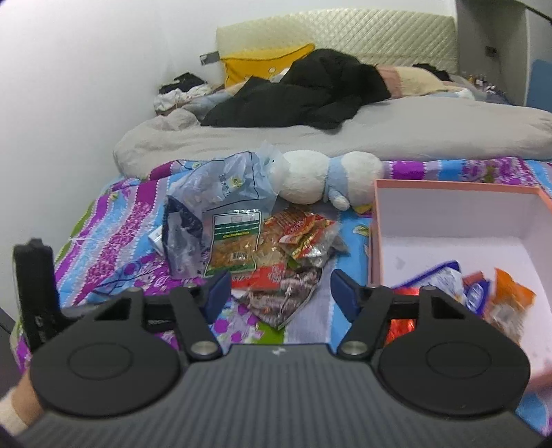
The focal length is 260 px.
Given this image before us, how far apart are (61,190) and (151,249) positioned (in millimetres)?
893

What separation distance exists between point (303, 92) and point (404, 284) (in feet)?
2.152

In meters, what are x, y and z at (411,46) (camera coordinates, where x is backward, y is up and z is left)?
(-1.354, 1.185, -0.929)

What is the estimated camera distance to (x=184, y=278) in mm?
409

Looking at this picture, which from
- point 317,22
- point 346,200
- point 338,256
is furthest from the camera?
point 317,22

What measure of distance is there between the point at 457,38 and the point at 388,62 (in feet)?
2.168

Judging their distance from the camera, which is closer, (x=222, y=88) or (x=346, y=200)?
(x=346, y=200)

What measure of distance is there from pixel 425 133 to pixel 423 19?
1.466 meters

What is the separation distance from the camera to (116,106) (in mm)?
1232

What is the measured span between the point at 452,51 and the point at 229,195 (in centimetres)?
197.2

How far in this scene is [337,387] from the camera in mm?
43

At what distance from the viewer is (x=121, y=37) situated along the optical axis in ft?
3.657

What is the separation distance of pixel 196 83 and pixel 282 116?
1453 millimetres

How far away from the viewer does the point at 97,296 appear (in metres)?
0.369

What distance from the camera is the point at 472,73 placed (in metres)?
1.351

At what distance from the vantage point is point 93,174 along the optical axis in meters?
1.110

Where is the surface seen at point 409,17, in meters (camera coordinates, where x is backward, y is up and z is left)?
(-1.227, 1.381, -0.904)

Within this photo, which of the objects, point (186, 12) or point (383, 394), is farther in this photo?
point (186, 12)

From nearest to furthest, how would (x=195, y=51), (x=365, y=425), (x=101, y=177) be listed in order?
(x=365, y=425), (x=101, y=177), (x=195, y=51)

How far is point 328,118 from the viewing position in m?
0.712

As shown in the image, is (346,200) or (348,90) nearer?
(346,200)

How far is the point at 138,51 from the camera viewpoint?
1317mm

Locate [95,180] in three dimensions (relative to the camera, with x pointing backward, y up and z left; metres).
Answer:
(-1.127, 0.183, 1.012)
